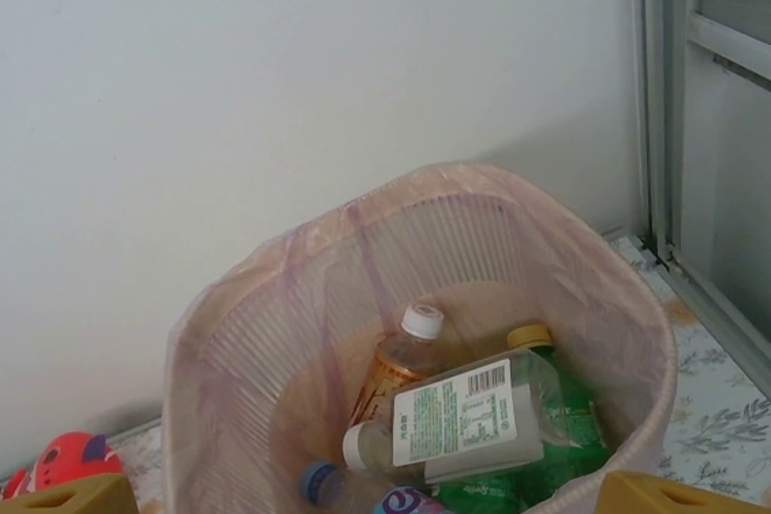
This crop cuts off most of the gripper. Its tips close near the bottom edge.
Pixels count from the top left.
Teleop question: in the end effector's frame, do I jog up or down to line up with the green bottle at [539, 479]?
down
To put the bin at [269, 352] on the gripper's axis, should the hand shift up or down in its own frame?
down
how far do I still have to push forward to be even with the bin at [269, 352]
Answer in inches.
9.9 inches
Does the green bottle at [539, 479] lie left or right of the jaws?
right
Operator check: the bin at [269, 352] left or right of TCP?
left
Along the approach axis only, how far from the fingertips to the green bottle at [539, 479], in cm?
17.7 centimetres
